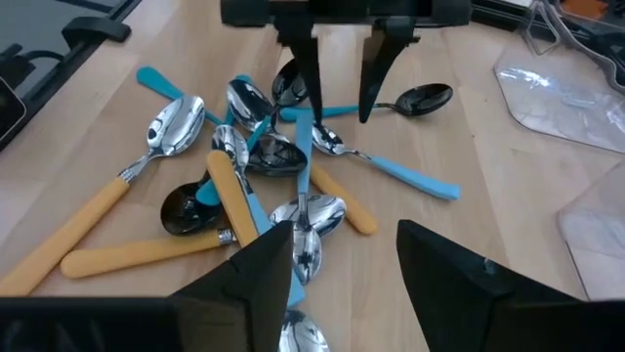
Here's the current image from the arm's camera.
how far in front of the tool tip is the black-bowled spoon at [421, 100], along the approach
265 millimeters
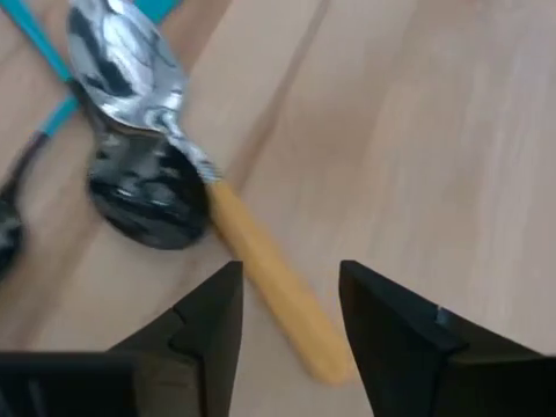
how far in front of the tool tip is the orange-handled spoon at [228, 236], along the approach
46 millimeters
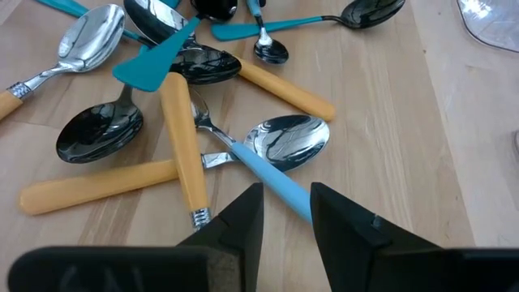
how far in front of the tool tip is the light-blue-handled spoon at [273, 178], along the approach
53 millimeters
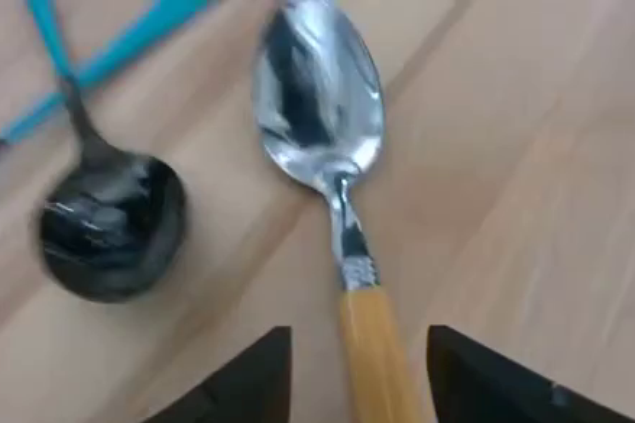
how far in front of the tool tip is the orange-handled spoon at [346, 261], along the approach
29 millimeters
